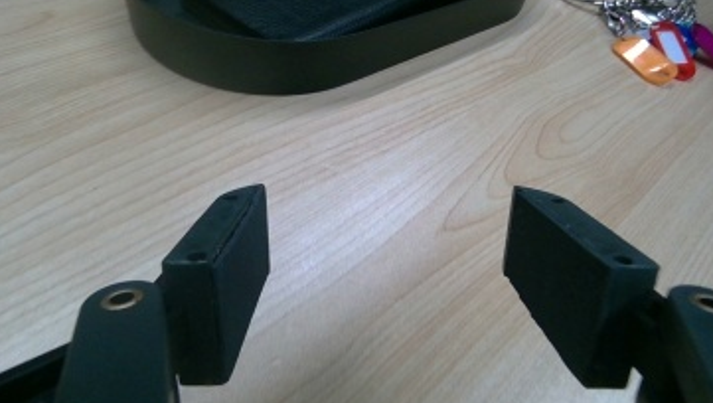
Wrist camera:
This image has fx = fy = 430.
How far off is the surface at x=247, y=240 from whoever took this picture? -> 87 mm.
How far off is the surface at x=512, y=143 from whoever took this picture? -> 219 mm.
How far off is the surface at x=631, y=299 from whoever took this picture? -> 69 mm.
